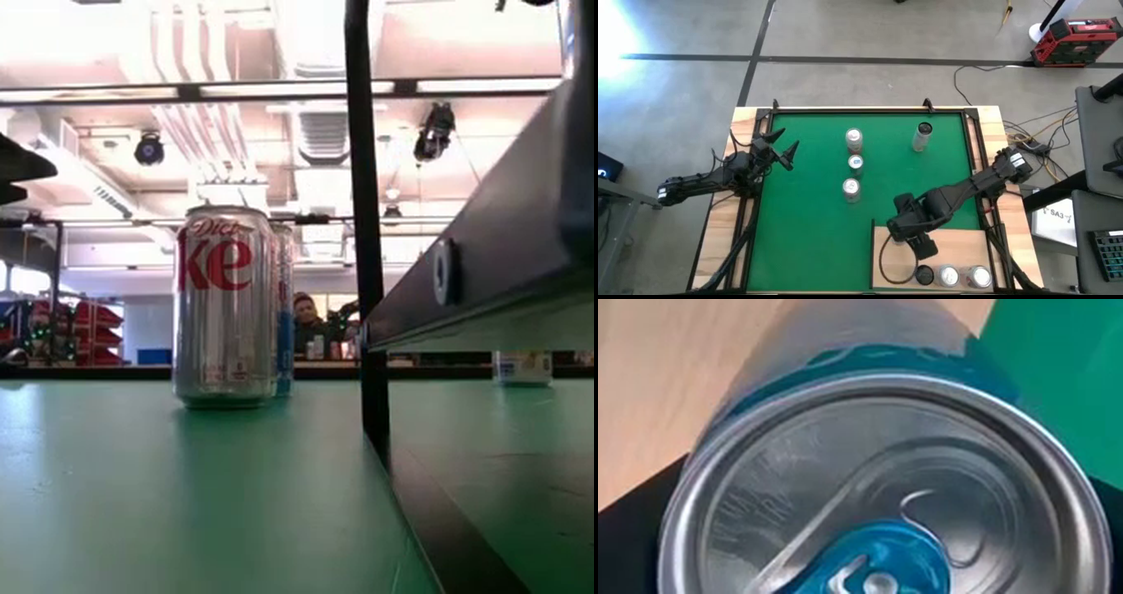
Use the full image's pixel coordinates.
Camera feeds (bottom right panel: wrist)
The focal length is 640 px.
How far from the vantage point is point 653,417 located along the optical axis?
229 millimetres

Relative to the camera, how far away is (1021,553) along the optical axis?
8.1 centimetres

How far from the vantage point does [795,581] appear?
79 mm

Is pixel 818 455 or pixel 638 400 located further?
pixel 638 400

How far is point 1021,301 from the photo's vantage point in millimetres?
268

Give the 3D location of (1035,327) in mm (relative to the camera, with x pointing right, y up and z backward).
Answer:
(74, 50, -271)

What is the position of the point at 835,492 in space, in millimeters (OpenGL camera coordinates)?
(-3, -5, -79)

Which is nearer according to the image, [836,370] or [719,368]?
[836,370]

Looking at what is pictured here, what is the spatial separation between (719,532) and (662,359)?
160mm

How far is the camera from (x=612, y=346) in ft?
0.728

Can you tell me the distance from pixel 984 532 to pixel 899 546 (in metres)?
0.011

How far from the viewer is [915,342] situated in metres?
0.086

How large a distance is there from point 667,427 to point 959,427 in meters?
0.173

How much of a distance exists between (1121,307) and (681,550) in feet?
0.796

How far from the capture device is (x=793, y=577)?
0.080 meters

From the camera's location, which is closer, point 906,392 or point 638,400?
point 906,392

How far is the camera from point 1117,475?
28.8 cm

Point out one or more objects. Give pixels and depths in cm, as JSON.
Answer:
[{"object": "teal canned beverage", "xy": [884, 543], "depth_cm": 7.7}]
